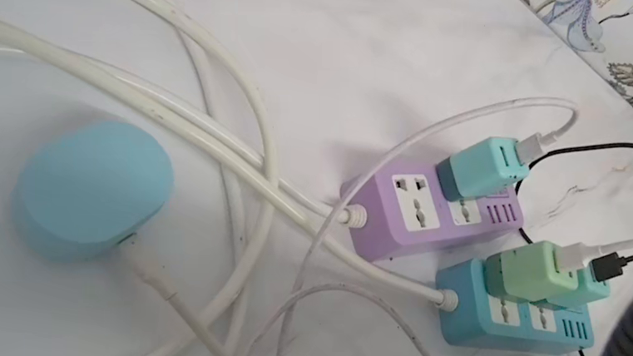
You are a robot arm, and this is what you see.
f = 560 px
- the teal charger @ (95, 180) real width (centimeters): 4.2
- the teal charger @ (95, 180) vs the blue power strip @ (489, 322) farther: blue power strip
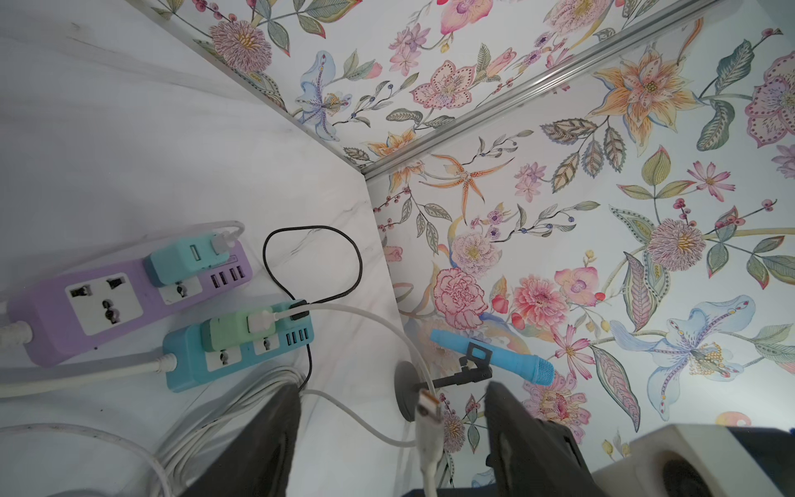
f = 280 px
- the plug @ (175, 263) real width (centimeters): 2.8
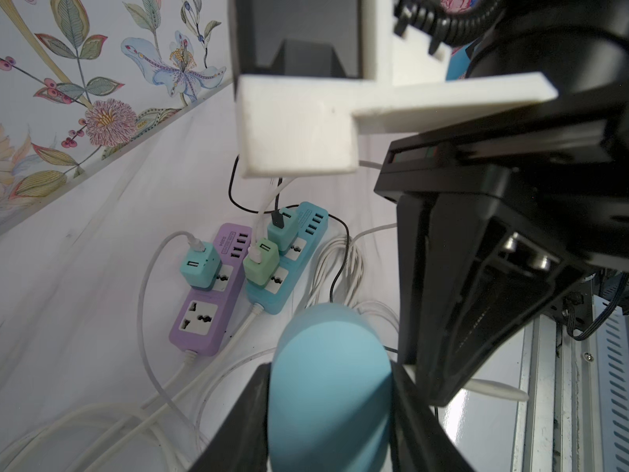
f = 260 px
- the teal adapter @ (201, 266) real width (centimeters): 4.0
